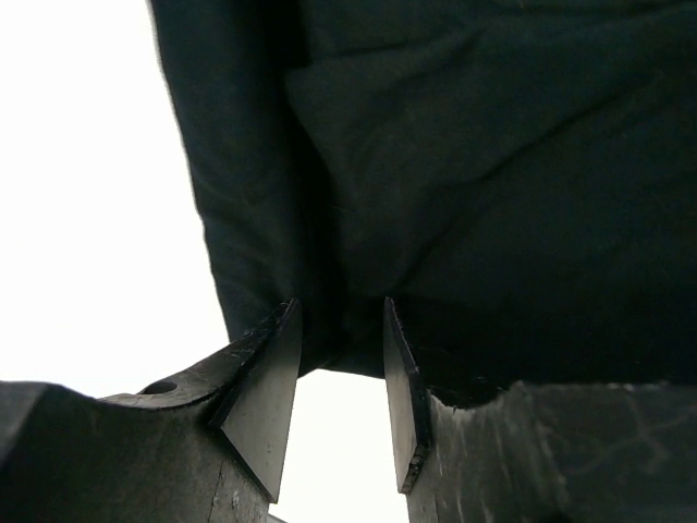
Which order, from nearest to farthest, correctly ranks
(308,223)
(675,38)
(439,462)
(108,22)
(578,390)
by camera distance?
(578,390), (439,462), (675,38), (308,223), (108,22)

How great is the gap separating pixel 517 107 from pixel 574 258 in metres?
0.043

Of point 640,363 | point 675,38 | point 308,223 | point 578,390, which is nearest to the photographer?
point 578,390

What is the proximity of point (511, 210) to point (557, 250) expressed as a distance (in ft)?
0.054

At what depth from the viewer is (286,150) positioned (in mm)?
140

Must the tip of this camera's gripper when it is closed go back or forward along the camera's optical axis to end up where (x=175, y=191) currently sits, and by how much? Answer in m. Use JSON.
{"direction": "forward", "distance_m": 0.053}

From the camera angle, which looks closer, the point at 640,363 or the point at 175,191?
the point at 640,363

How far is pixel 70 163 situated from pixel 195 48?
16.3 centimetres

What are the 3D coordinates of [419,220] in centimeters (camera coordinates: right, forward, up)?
(1.9, 13.2, 1.2)

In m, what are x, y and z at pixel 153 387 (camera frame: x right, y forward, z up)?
(-0.038, 0.079, -0.024)

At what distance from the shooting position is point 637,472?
0.098 ft

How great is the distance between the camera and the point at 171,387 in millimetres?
77

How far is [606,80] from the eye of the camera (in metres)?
0.098

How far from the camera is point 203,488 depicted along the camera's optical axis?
65 millimetres

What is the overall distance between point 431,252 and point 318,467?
5.15 inches

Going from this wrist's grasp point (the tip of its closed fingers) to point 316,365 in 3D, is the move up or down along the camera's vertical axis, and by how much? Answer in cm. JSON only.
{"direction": "down", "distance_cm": 2.2}

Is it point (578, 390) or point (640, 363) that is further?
point (640, 363)

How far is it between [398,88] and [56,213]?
248 mm

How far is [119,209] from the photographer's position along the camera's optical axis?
230 millimetres

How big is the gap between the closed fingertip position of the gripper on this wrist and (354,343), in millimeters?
20

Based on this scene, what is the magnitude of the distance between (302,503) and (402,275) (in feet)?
0.493

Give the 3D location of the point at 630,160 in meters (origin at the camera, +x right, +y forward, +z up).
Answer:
(0.067, 0.104, 0.024)

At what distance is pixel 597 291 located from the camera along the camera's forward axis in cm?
11.6

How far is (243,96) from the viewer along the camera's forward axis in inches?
5.10

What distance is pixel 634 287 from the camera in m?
0.111

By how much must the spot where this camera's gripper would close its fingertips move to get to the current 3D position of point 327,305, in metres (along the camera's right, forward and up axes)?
(-0.006, 0.007, 0.002)

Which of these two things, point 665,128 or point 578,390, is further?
point 665,128
